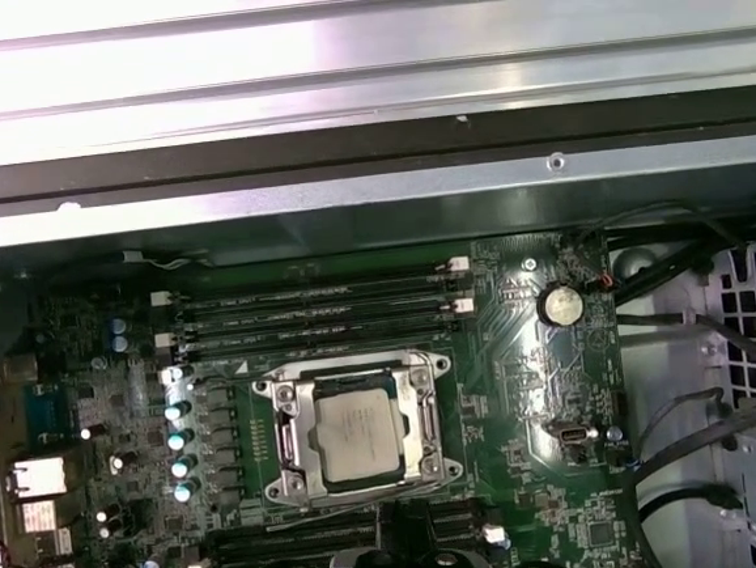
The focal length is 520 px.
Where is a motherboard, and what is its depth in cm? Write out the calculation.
Position in the image: (230, 418)
Edges: (29, 453), (626, 408)
Size in pixels = √((626 - 29)² + (453 - 408)²) = 599 px
Real size ≈ 30.1 cm
Depth = focal length × real size / size in pixels = 520 × 30.1 / 599 = 26.1 cm
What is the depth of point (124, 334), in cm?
26.8
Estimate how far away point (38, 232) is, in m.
0.120
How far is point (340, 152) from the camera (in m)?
0.122
